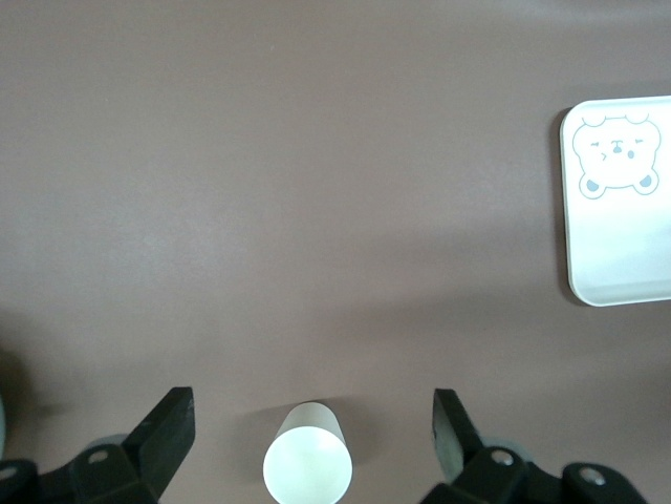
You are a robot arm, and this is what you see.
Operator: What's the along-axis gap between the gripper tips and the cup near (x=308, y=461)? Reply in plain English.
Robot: The approach-axis offset between the TCP and the cup near (x=308, y=461) is 17.2 cm.
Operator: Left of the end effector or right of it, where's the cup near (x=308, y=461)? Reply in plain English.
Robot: To bring the tool in line with the cup near (x=308, y=461), nudge it left.
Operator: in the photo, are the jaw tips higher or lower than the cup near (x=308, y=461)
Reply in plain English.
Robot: In the photo, the jaw tips appear higher than the cup near (x=308, y=461).
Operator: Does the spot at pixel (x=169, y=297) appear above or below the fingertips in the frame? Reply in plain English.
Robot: The spot at pixel (x=169, y=297) appears above the fingertips in the frame.
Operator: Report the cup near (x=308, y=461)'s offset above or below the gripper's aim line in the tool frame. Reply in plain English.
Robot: The gripper's vertical error to the cup near (x=308, y=461), expressed in its own frame, is 12.9 cm down.
